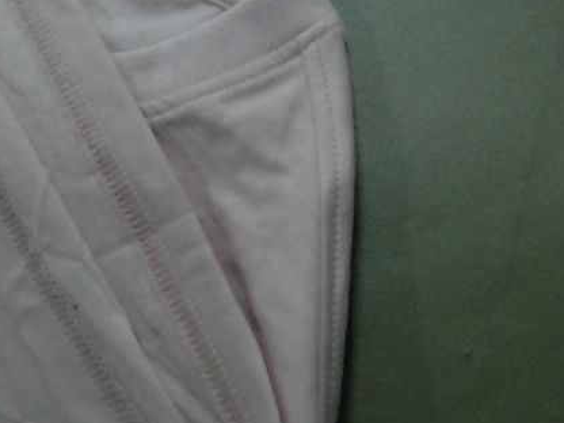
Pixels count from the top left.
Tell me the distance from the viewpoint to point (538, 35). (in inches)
6 in.
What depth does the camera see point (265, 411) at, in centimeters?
15 cm.
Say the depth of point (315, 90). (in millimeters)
168 mm.
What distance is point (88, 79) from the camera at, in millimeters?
177 mm.
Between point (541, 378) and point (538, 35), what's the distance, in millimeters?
84 mm.
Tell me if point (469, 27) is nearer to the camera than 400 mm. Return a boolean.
True
